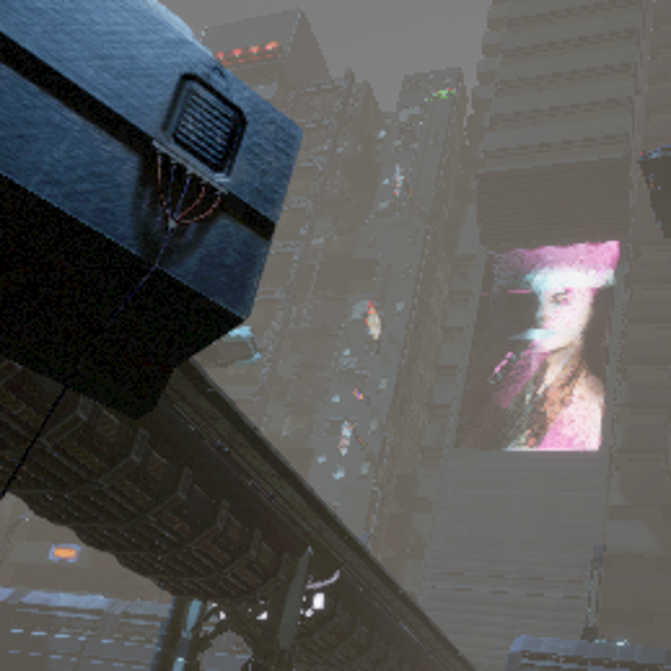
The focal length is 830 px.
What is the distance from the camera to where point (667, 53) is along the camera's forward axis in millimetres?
64070

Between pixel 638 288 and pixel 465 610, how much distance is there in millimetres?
24237

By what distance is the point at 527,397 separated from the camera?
69.3 metres

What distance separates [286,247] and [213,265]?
5800 centimetres

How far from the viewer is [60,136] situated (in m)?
3.93

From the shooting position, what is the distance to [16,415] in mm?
11886

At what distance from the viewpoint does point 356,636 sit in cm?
2019

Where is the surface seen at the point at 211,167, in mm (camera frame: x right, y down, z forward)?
(-585, -764, 4343)

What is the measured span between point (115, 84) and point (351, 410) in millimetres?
49480

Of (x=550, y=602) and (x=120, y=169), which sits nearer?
(x=120, y=169)

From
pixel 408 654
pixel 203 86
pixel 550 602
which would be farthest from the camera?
pixel 550 602

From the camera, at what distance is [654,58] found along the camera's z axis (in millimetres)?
64256

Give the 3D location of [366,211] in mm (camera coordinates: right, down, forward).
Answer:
(2647, -8967, 67766)

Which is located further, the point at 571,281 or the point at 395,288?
the point at 571,281

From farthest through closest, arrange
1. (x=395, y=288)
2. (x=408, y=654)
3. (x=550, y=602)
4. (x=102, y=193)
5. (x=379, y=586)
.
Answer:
1. (x=395, y=288)
2. (x=550, y=602)
3. (x=408, y=654)
4. (x=379, y=586)
5. (x=102, y=193)

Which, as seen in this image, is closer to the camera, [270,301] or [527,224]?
[527,224]

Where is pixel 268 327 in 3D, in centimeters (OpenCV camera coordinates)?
(-456, -8, 6010)

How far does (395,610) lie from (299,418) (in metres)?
32.3

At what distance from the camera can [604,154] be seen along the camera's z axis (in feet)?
170

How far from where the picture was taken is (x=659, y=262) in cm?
5290

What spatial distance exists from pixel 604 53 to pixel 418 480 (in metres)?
29.8

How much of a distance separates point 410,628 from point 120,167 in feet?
73.4

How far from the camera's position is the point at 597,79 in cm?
5587
